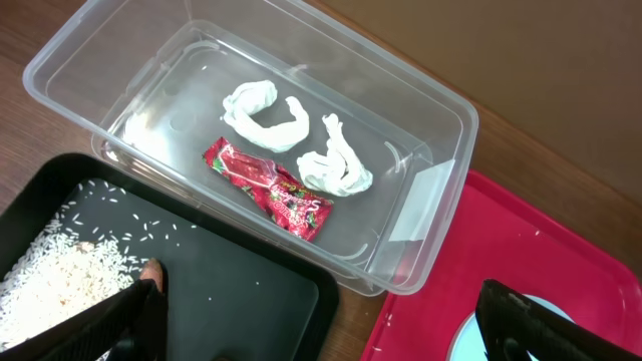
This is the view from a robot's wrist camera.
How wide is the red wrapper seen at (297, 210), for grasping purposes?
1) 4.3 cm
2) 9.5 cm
1
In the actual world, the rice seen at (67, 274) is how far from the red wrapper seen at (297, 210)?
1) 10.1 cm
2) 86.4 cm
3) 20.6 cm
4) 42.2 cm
3
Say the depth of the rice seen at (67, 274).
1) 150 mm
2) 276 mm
2
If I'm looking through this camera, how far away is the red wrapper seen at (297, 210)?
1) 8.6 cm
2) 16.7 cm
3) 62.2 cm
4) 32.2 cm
4
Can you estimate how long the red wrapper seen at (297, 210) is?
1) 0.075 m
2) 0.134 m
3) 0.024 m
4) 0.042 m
2
